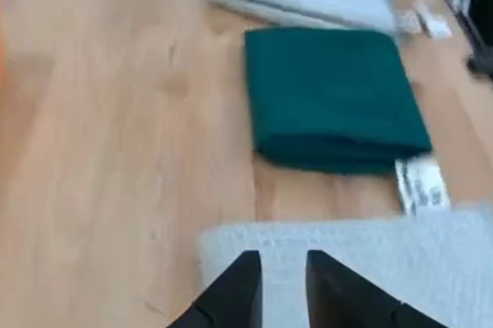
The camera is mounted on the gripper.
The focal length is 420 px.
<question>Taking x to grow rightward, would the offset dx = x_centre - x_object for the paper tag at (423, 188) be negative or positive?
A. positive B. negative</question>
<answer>B</answer>
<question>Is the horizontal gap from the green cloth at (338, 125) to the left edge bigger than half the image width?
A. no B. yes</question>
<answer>B</answer>
